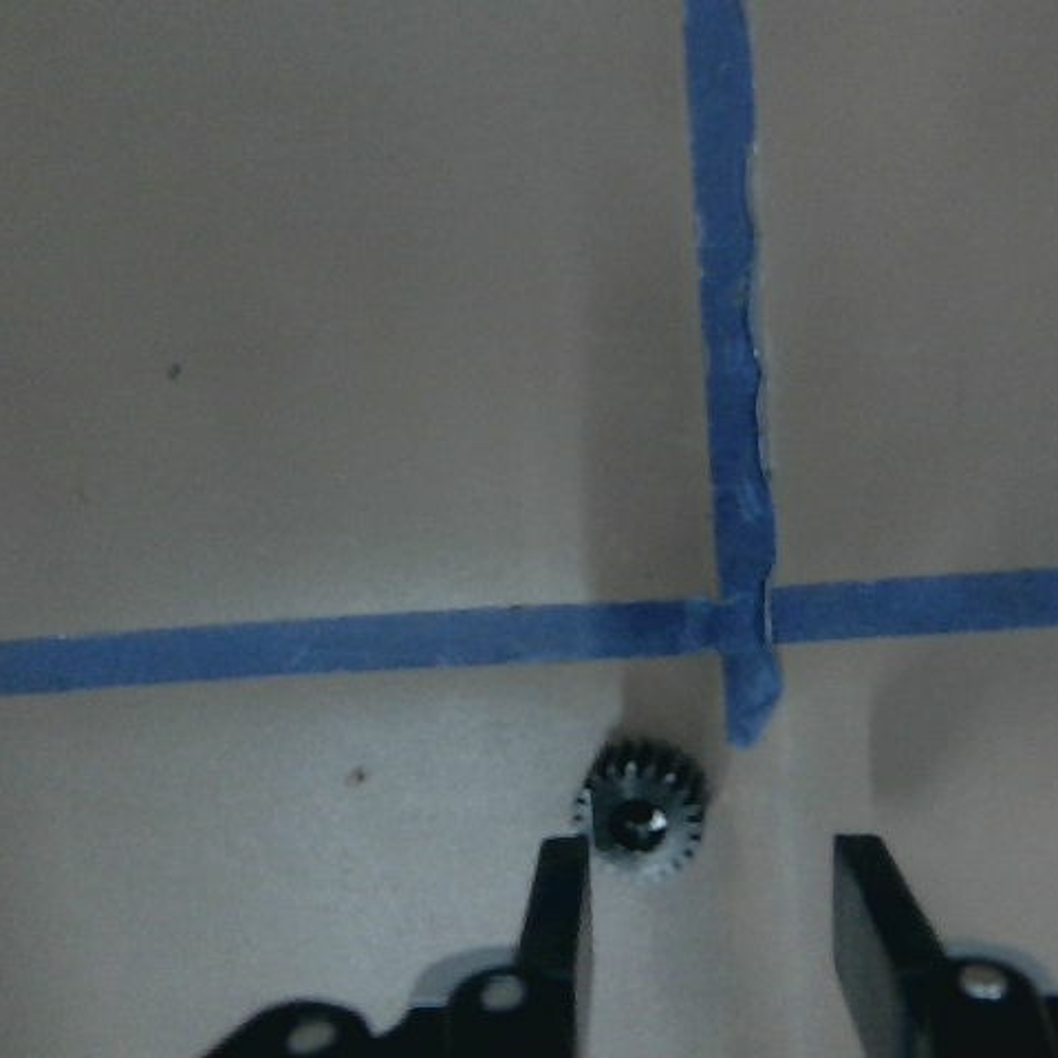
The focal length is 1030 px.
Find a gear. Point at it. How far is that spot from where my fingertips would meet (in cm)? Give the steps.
Where the fingertips would meet: at (710, 898), depth ≈ 16.0 cm
Gear: at (642, 799), depth ≈ 17.4 cm
Ahead = object depth - fingertip depth = 17.4 - 16.0 = 1.4 cm
Right of the fingertips ≈ -1.0 cm
Down from the fingertips ≈ -1.2 cm
Straight-line distance = sqrt(ahead^2 + right^2 + down^2) = sqrt(1.4^2 + (-1.0)^2 + (-1.2)^2) = 2.1 cm
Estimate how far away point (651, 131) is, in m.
0.158
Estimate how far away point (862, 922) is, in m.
0.135
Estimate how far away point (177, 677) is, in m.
0.181
